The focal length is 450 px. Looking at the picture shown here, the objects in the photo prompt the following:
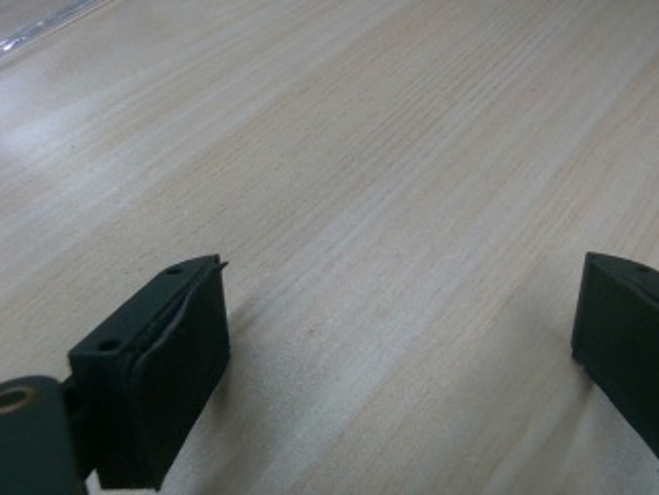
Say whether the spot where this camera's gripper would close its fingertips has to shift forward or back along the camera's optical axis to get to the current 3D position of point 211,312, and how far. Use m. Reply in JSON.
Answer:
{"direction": "back", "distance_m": 0.028}

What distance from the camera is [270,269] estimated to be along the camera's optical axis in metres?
0.117

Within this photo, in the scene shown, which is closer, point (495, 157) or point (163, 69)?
point (495, 157)

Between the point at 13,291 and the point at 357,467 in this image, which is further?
the point at 13,291

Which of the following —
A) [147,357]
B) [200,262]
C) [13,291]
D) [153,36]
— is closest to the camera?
[147,357]

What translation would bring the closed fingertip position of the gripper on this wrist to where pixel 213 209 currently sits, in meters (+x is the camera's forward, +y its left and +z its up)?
(0.014, 0.051, 0.018)

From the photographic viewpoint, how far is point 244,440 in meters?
0.097

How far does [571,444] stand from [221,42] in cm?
16.2

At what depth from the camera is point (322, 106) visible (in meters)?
0.144

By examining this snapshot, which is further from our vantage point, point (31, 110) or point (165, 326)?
point (31, 110)

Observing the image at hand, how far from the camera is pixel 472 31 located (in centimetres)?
16.0

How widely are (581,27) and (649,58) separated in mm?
27

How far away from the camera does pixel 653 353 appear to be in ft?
0.220

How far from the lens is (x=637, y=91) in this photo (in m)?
0.142

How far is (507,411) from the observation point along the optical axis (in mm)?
96

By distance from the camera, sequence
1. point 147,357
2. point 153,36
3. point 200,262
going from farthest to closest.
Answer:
point 153,36 > point 200,262 > point 147,357

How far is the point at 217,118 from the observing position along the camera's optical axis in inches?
5.65

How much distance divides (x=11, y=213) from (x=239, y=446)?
0.091m

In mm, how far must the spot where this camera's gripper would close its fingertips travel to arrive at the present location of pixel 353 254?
15

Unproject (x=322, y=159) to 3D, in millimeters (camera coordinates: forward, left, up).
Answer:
(134, 2, 26)

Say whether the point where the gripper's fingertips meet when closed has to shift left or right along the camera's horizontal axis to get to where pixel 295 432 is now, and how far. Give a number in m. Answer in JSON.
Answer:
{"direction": "left", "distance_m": 0.026}

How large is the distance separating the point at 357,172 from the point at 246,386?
66mm

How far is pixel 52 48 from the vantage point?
16.4 cm

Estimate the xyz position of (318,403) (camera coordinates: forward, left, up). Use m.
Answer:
(0.099, 0.002, -0.034)

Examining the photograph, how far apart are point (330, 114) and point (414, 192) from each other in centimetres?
3.9

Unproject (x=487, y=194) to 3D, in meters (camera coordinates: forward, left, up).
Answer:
(0.124, -0.045, 0.015)

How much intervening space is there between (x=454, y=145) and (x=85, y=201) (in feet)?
0.353
